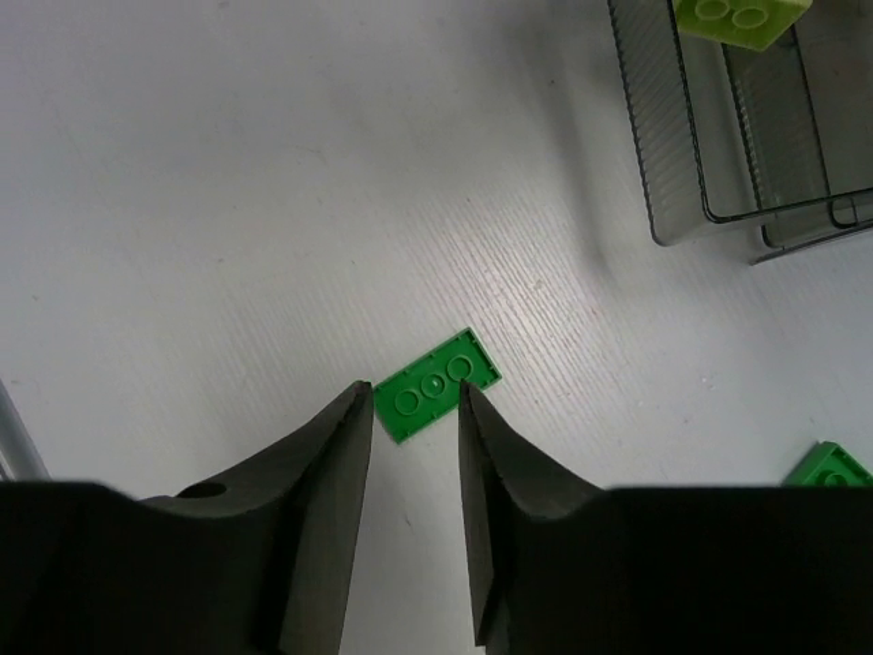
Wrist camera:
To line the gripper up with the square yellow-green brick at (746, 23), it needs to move 13.7 centimeters right.
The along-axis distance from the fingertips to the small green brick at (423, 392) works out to 7.2 centimeters.
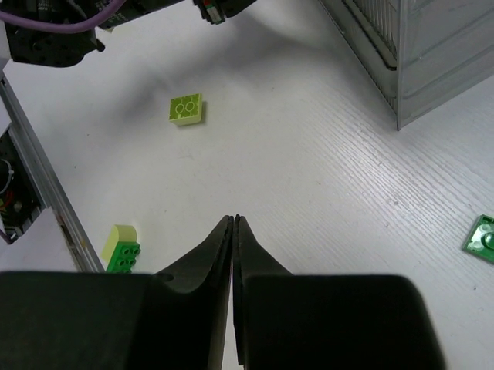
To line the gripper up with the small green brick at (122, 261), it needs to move 15.8 centimeters left.
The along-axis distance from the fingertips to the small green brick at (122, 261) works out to 9.3 centimeters.
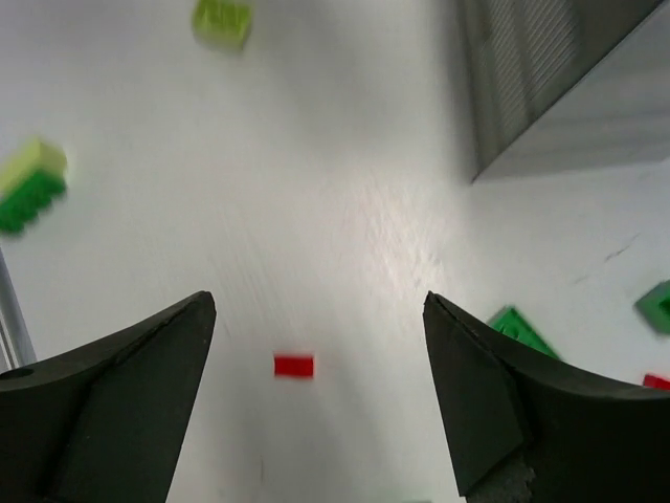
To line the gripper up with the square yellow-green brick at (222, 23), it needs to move 9.0 centimeters left.
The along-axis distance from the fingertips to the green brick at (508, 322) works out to 8.1 centimeters.
